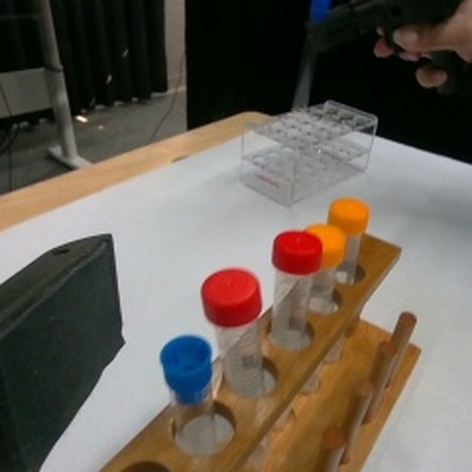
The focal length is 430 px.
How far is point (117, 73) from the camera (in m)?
2.37
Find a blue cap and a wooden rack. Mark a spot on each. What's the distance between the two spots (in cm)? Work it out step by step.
Blue cap: at (185, 353), depth ≈ 13.9 cm
Wooden rack: at (380, 356), depth ≈ 21.4 cm
Offset across the image ≈ 8.4 cm
Depth offset = 21.4 - 13.9 = 7.5 cm
Total distance = √(offset across the image² + depth offset²) = √(8.4² + 7.5²) = 11.3 cm
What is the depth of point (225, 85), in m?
1.59
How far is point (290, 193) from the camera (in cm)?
46.4
